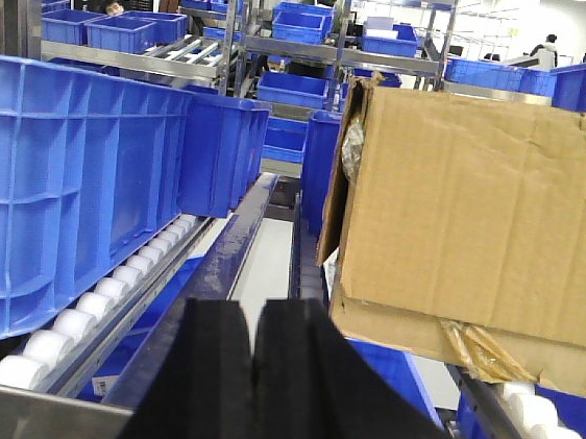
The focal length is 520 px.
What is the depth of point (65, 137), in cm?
32.6
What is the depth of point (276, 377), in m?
0.087
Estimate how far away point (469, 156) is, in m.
0.361
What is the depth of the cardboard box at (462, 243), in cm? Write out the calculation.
Real size ≈ 18.8 cm
Endpoints: (446, 361), (483, 100)
Apparent size = √((483 − 446)² + (361 − 100)²) = 264 px
Depth = focal length × real size / apparent size = 520 × 18.8 / 264 = 37.0 cm
